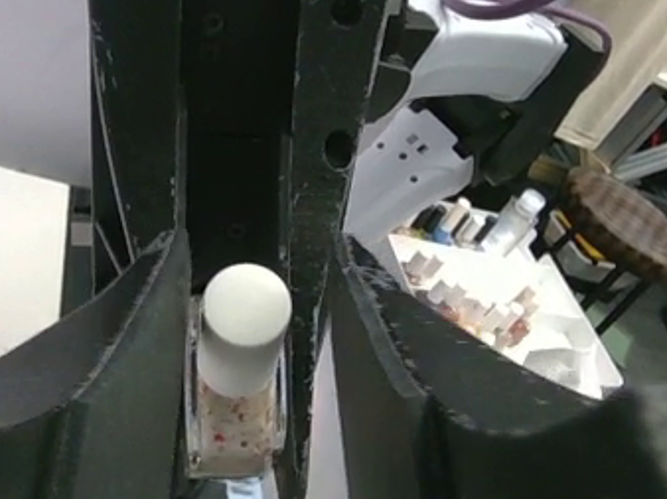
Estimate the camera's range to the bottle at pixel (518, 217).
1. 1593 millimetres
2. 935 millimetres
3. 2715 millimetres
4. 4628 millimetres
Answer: 2.
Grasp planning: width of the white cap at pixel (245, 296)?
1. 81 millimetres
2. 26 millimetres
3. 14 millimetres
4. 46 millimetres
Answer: 3.
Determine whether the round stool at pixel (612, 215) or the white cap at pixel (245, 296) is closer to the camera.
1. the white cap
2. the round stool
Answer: 1.
